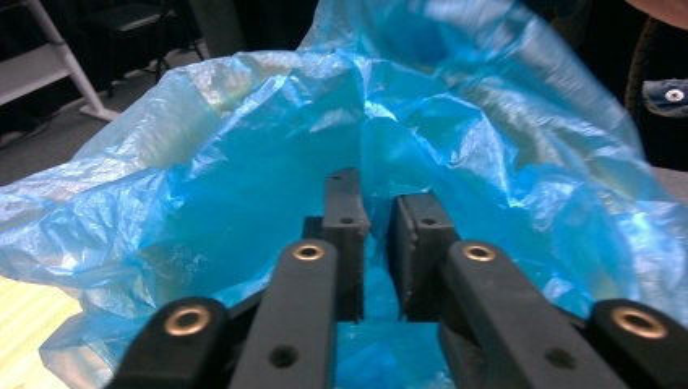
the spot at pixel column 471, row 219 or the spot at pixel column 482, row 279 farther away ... spot at pixel column 471, row 219
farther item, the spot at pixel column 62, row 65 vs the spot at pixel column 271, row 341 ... spot at pixel column 62, row 65
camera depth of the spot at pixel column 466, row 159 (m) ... 0.116
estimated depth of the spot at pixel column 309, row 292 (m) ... 0.062
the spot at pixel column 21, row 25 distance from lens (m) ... 1.567
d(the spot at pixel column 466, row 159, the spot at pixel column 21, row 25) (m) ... 2.203
